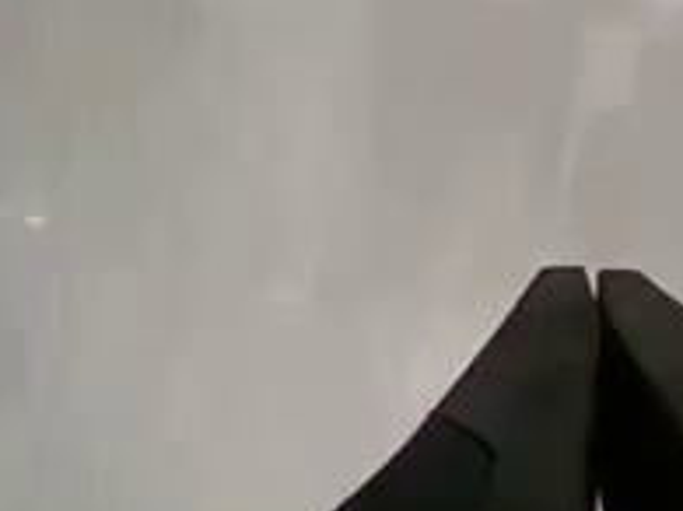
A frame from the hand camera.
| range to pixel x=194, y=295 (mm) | 192 |
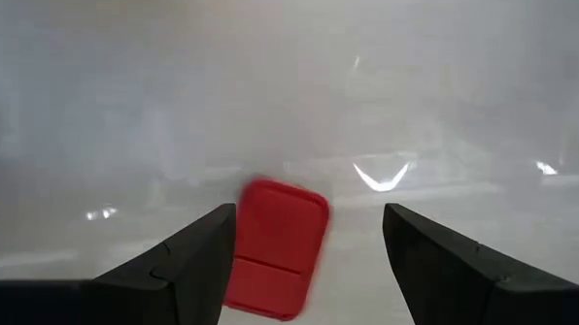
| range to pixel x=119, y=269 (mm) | 61 |
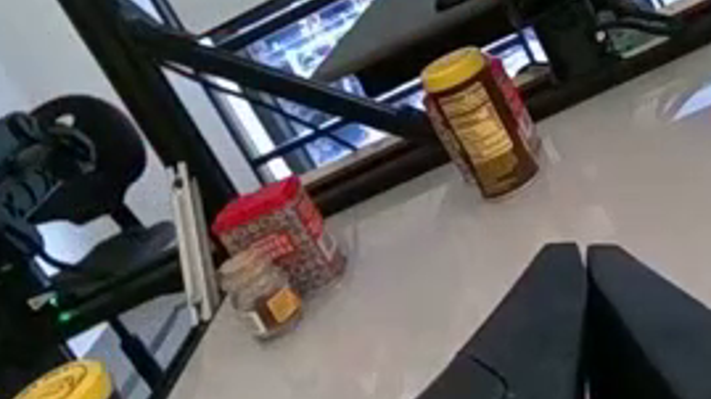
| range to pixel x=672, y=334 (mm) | 75 |
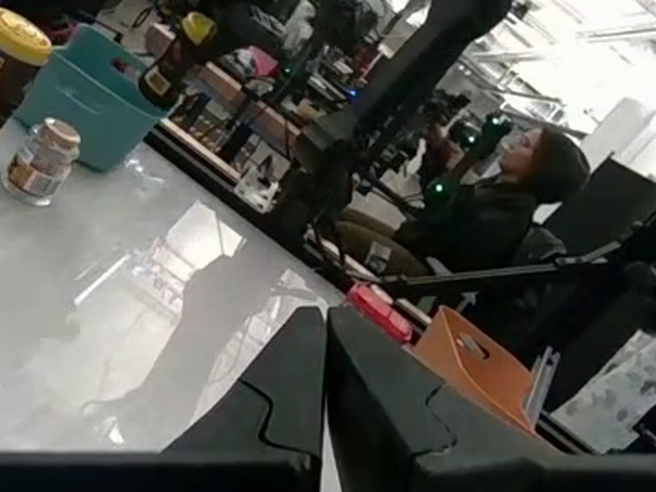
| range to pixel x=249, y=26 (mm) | 551 |
